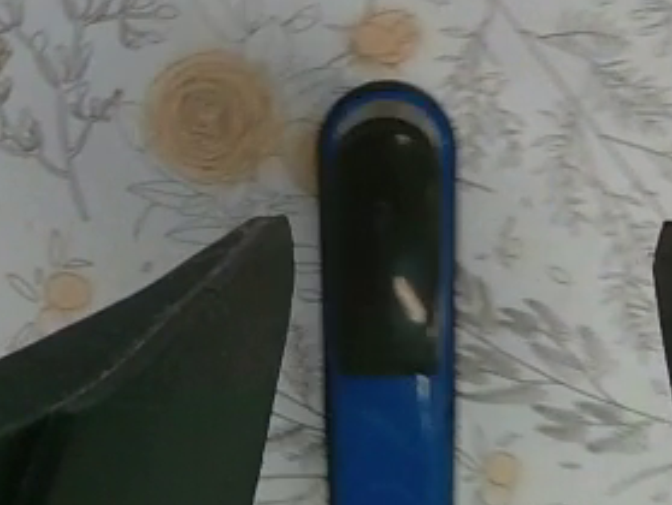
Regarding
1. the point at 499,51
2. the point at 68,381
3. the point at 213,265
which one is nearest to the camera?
the point at 68,381

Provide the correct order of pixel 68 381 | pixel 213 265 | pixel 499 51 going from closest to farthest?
1. pixel 68 381
2. pixel 213 265
3. pixel 499 51

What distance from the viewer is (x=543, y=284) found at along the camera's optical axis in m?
0.284

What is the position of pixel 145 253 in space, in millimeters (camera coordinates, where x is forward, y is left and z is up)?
(290, 54, 1)

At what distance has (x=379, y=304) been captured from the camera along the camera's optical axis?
231mm

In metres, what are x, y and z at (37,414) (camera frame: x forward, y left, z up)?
(0.081, 0.023, -0.012)

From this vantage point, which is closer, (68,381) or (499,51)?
(68,381)

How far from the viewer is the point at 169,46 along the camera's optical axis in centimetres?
28.3

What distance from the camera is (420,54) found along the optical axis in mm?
278

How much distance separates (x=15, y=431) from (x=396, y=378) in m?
0.169

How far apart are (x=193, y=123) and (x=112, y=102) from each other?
2.4 centimetres

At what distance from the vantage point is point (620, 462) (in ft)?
0.947

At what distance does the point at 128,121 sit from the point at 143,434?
20.6 centimetres

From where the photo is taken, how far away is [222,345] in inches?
4.61

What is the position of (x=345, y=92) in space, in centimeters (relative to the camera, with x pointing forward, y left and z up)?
(28.1, -0.3, 4.8)

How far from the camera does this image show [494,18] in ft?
0.904

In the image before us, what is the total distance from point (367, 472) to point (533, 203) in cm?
9.3

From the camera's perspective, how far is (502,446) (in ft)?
0.952

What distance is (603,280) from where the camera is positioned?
0.927 ft

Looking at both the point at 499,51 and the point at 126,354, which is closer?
the point at 126,354

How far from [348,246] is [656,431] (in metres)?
0.125

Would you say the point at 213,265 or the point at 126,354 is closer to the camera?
the point at 126,354

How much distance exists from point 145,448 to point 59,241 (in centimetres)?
20.8
